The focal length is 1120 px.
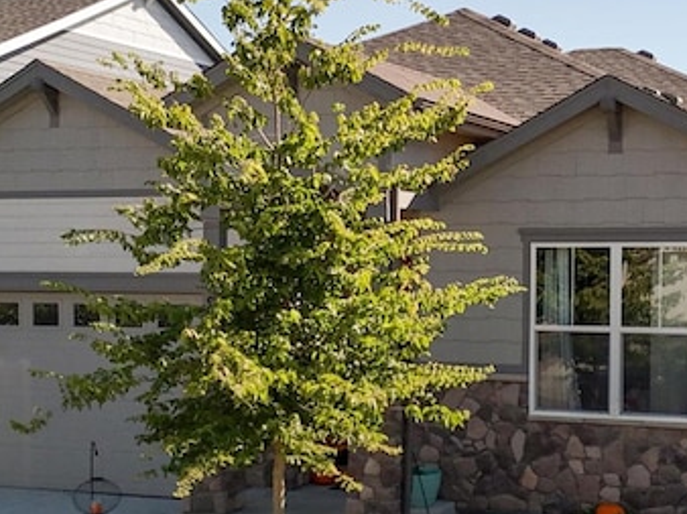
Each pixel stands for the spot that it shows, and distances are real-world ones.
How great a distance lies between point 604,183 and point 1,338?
7175 millimetres

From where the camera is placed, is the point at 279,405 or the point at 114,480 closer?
the point at 279,405

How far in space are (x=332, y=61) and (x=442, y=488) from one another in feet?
16.6

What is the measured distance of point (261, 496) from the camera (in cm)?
1132

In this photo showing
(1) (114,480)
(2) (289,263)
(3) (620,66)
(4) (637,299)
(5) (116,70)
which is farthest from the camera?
(5) (116,70)

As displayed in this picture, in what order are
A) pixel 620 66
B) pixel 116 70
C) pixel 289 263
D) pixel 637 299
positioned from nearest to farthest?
1. pixel 289 263
2. pixel 637 299
3. pixel 620 66
4. pixel 116 70

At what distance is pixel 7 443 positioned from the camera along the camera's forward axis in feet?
42.9

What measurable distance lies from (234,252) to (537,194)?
444 centimetres

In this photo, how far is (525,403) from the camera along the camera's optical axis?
10.6m

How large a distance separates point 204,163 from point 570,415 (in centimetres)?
497

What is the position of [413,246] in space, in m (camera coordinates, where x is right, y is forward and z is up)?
(0.47, 7.45, 0.07)

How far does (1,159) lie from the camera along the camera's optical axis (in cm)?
1295

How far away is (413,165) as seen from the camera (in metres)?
10.7

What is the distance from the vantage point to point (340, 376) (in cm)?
703

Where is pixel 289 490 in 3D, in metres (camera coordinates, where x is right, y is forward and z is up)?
(-0.57, 11.77, -2.47)

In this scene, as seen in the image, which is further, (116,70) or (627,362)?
(116,70)

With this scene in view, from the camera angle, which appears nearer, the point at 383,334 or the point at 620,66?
the point at 383,334

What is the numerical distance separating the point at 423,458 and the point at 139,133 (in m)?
4.56

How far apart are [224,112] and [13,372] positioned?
4217mm

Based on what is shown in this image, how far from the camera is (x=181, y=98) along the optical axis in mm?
11423

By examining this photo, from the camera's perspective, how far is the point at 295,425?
22.8 feet

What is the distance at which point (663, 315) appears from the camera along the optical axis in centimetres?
1012

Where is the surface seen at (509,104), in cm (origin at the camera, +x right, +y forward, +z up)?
(201, 1357, 185)
